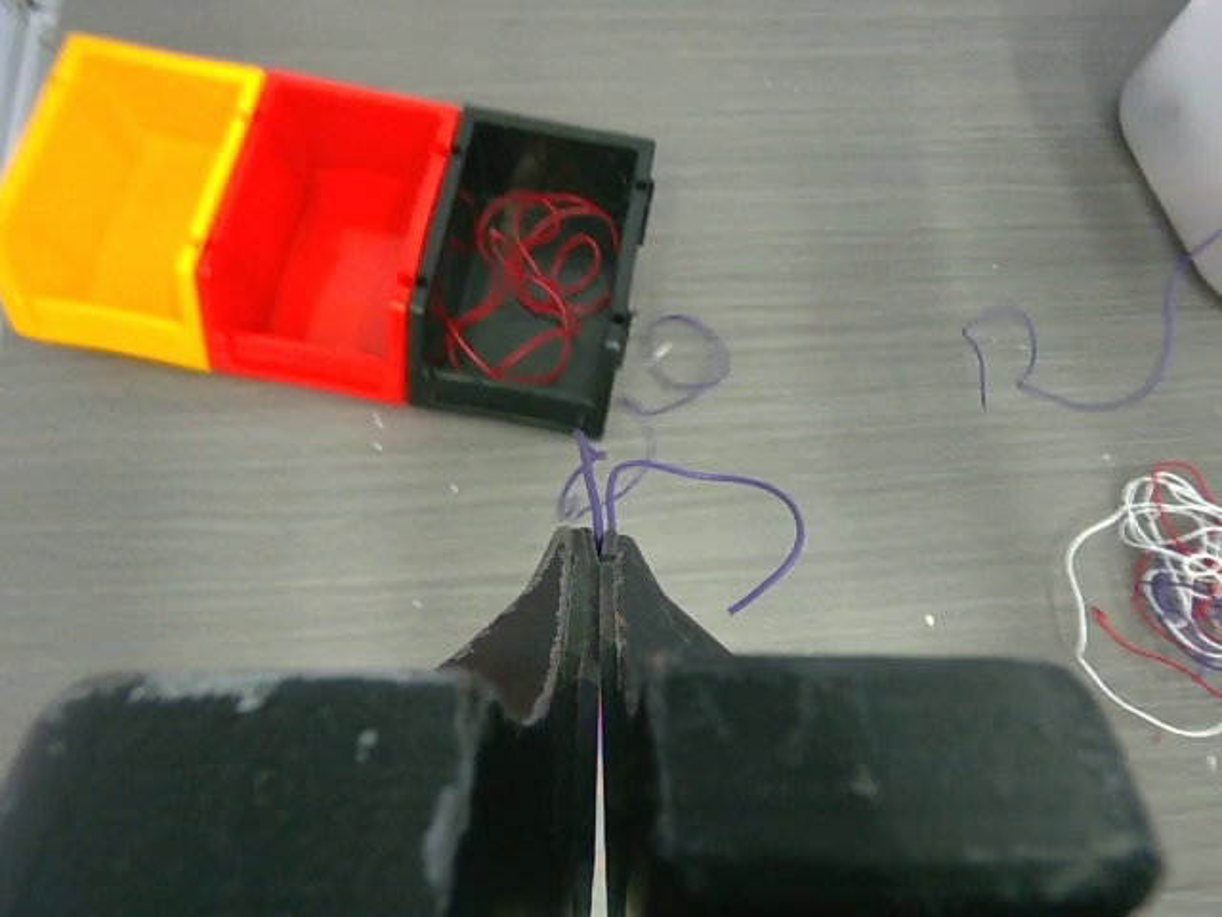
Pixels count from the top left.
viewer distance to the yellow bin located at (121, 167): 19.4 in.
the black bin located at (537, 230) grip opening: 4.6 in.
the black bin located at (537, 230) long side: 7.1 in.
